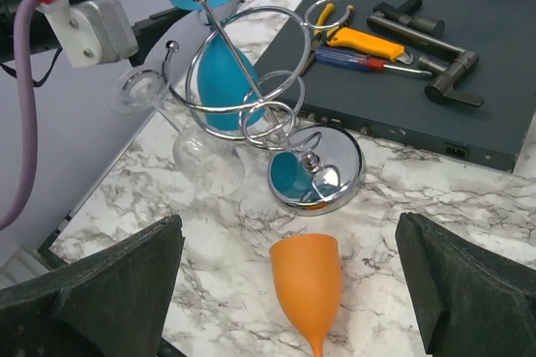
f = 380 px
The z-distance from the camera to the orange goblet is 42.0 cm.
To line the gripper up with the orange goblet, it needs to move 0.5 cm to the right.
